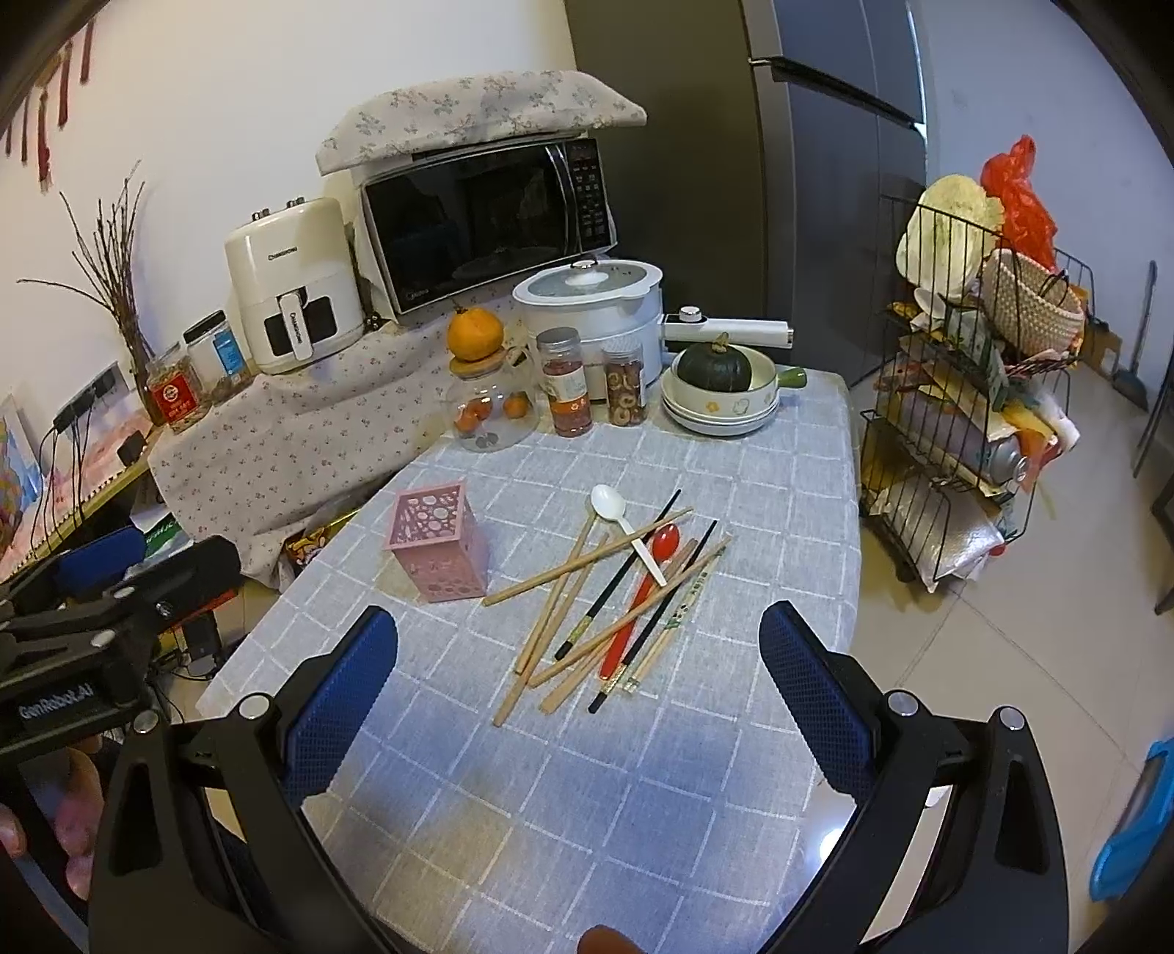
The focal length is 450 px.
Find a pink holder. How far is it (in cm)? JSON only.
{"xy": [438, 541], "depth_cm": 38.3}
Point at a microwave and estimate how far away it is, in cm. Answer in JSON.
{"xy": [458, 220], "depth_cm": 64.7}
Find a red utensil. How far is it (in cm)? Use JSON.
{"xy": [666, 541], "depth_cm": 47.0}
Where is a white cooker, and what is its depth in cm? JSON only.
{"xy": [609, 299], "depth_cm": 57.5}
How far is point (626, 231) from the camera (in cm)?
98.5
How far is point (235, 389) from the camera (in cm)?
63.0
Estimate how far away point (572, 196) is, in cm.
71.7
